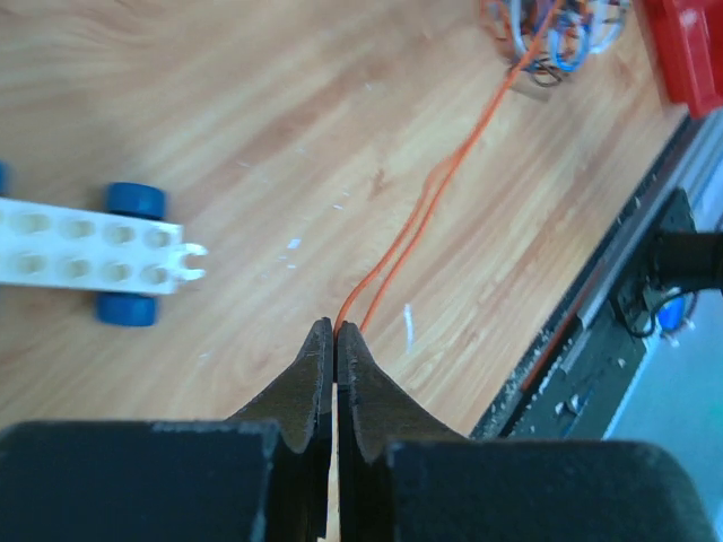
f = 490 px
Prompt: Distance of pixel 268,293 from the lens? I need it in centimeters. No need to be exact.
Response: Around 28cm

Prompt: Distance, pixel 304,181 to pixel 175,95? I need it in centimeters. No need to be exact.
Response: Around 8cm

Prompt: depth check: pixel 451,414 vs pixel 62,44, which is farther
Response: Pixel 451,414

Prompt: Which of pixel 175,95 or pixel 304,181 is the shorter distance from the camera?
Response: Pixel 175,95

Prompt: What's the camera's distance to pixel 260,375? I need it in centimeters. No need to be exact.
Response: Around 27cm

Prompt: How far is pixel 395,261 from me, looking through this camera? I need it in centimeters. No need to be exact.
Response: Around 33cm

